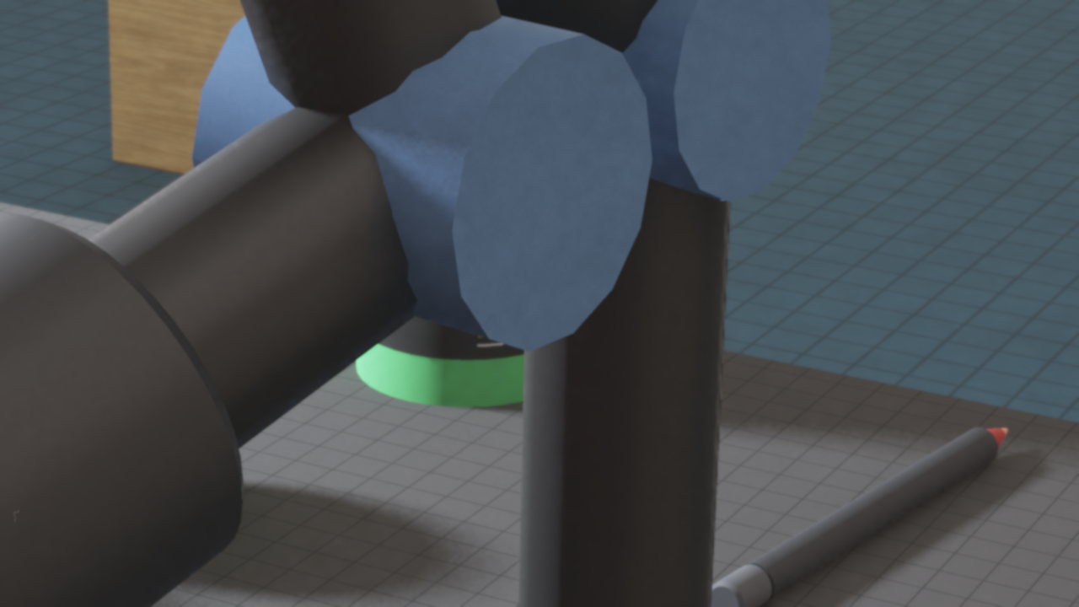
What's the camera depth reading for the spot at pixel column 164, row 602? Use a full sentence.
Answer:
Along the camera's viewing axis, the spot at pixel column 164, row 602 is 73.2 cm out.
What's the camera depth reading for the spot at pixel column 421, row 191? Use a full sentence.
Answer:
Along the camera's viewing axis, the spot at pixel column 421, row 191 is 45.5 cm out.
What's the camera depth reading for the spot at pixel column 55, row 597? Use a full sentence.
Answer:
Along the camera's viewing axis, the spot at pixel column 55, row 597 is 41.1 cm out.
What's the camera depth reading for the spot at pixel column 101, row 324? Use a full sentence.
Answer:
Along the camera's viewing axis, the spot at pixel column 101, row 324 is 41.8 cm out.
